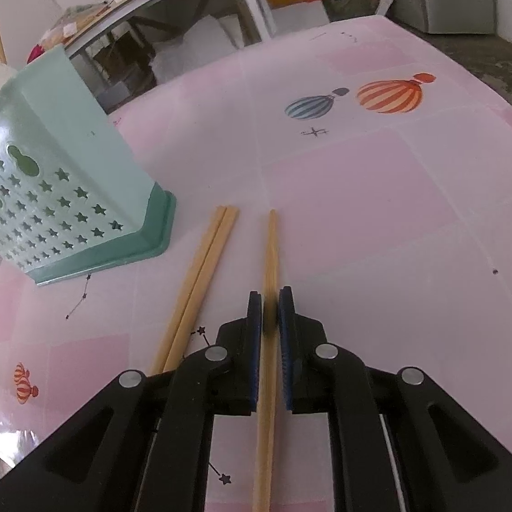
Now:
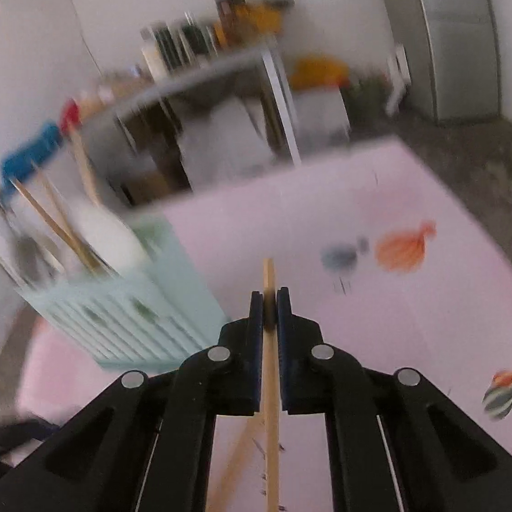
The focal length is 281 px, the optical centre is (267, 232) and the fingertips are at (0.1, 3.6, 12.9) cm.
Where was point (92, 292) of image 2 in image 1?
out of view
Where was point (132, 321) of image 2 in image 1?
[30, 195]
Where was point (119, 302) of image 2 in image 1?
[6, 165]
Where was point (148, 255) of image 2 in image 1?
[15, 72]
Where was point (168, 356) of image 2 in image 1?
[84, 245]
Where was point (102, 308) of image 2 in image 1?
out of view
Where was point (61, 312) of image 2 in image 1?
out of view
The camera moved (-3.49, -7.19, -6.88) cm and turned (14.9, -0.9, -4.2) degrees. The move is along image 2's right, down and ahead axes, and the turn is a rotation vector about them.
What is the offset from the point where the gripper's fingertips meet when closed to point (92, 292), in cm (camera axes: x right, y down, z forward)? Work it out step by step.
In image 1: out of view, so can't triangulate
Estimated depth ≈ 18.4 cm
Right of the camera ≈ -13.6 cm
Down from the camera ≈ 4.7 cm
From the fingertips = (right, down, depth) - fingertips = (-13.6, 4.7, 18.4) - (0.1, 3.6, 12.9) = (-13.7, 1.1, 5.5) cm
If I closed now, would that point be between the fingertips? no
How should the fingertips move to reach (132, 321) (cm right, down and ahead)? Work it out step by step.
In image 1: (30, 195)
Lens distortion: too large to triangulate
Estimated depth ≈ 20.7 cm
Right of the camera ≈ -11.3 cm
Down from the camera ≈ 7.5 cm
From the fingertips = (right, down, depth) - fingertips = (-11.3, 7.5, 20.7) - (0.1, 3.6, 12.9) = (-11.4, 3.9, 7.8) cm
If I closed now, would that point be between the fingertips? no
